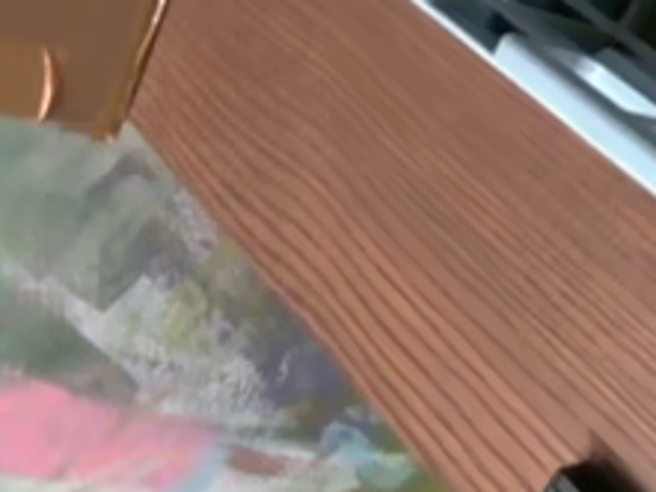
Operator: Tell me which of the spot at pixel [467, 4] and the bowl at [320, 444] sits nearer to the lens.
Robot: I can't answer that: there isn't a bowl in the photo.
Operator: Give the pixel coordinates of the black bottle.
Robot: I can't find the black bottle in this picture.
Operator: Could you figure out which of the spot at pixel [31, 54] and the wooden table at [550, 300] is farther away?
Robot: Given the spot at pixel [31, 54] and the wooden table at [550, 300], the farther one from the lens is the spot at pixel [31, 54].
